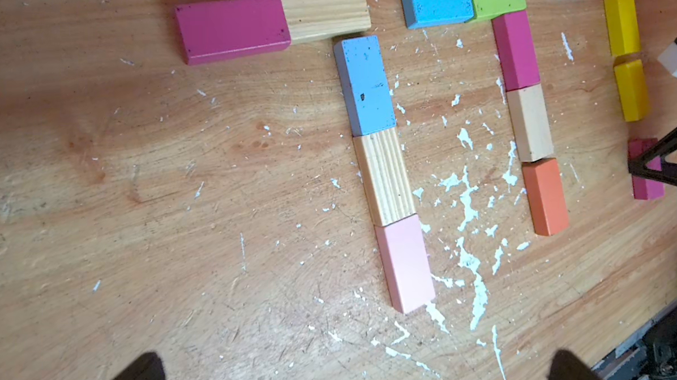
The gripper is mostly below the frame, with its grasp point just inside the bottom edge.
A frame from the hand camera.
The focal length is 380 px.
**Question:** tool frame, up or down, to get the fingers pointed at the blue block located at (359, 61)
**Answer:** Up

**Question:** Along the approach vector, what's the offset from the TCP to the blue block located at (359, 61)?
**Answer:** Approximately 7.5 in

